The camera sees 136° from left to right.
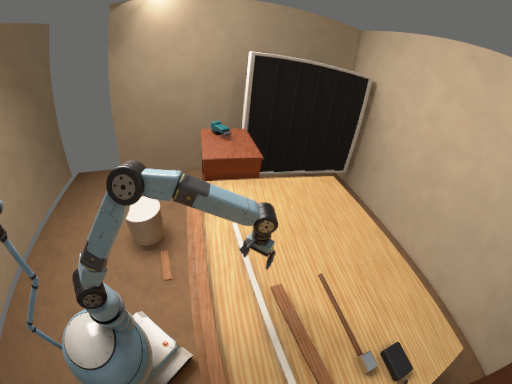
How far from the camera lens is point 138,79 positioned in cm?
230.7

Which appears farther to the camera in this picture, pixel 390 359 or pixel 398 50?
pixel 398 50

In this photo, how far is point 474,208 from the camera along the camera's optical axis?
1.361 metres

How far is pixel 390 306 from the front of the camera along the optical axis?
905 millimetres

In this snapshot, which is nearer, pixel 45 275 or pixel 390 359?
pixel 390 359

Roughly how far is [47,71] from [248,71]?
2990mm

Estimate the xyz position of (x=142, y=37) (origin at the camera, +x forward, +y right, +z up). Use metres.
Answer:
(1.992, -1.444, 1.966)

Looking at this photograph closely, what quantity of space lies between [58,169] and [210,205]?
11.481 feet

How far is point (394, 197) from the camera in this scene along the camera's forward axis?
2.499 m

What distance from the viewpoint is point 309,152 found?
9.773 feet

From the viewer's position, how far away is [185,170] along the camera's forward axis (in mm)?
3296

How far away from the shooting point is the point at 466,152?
1420 millimetres

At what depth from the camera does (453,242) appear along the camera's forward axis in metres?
1.600

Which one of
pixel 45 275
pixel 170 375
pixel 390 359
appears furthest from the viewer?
pixel 45 275

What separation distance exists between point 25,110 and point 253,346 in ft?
11.191

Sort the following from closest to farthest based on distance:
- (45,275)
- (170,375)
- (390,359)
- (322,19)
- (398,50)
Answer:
1. (390,359)
2. (170,375)
3. (45,275)
4. (398,50)
5. (322,19)

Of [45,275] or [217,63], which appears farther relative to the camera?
[217,63]

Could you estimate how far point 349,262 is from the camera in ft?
3.815

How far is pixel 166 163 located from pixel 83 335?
2.826m

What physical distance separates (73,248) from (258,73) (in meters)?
2.878

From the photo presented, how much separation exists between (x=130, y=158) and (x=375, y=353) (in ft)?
11.675

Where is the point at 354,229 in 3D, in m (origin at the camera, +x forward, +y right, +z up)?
(1.411, 0.698, -0.266)

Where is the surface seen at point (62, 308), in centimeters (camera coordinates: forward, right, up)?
(119.2, -175.5, -105.7)
